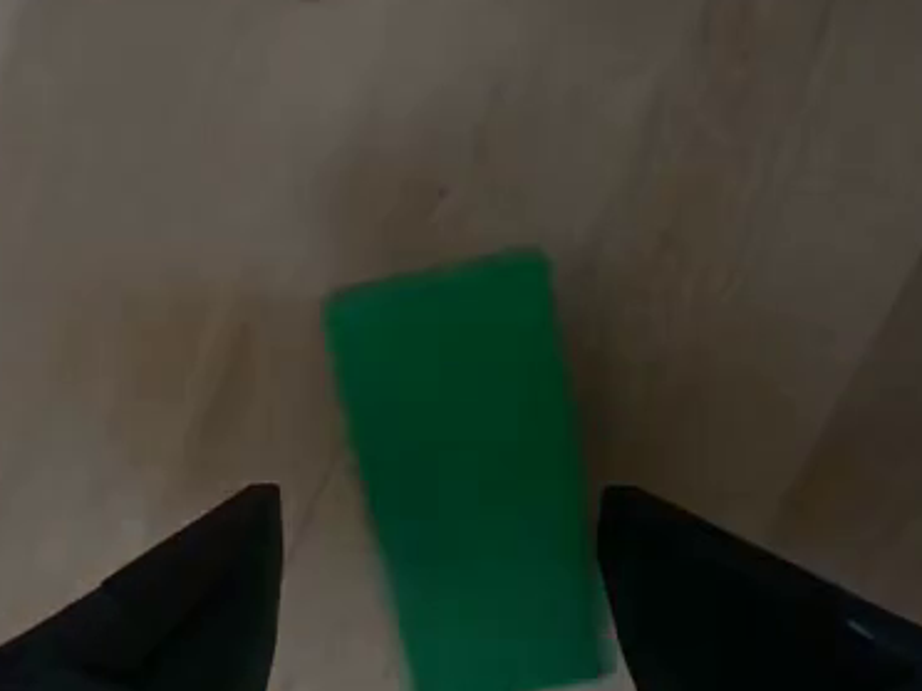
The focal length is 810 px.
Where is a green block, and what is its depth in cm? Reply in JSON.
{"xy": [462, 476], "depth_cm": 11.3}
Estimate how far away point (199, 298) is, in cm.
12.0
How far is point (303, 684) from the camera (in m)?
0.132
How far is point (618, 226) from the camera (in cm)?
11.4
